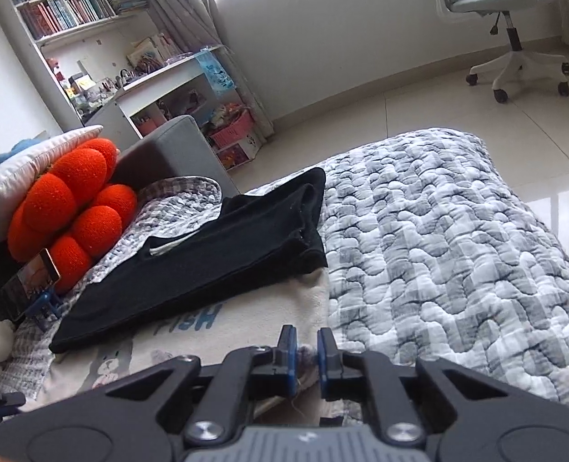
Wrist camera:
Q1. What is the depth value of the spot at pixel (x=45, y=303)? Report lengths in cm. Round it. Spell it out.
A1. fifty-five centimetres

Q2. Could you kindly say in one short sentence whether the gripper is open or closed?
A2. The gripper is slightly open, with a narrow gap between its fingertips.

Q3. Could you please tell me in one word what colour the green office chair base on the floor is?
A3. White

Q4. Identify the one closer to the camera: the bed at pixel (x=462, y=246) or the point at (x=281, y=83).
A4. the bed at pixel (x=462, y=246)

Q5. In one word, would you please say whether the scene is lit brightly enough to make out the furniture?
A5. Yes

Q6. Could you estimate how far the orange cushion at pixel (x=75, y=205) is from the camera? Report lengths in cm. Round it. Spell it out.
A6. sixty-six centimetres

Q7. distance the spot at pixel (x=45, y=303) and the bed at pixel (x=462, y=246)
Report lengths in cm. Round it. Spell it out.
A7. seventy centimetres

